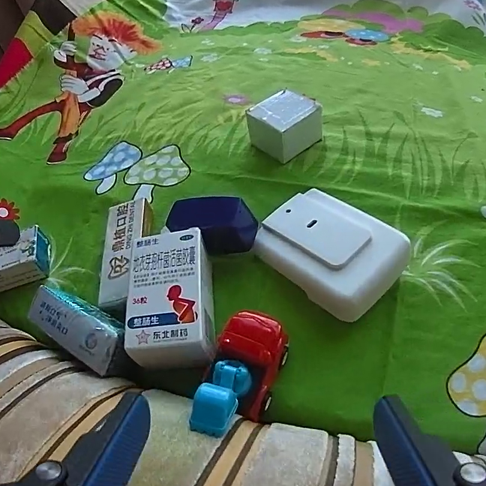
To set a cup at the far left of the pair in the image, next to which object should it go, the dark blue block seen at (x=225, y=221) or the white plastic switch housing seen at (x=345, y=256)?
The dark blue block
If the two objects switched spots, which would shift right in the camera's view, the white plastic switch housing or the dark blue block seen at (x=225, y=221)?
The dark blue block
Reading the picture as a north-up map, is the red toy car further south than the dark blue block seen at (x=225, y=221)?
Yes
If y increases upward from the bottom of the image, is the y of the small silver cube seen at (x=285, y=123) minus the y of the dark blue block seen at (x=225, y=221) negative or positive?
Positive
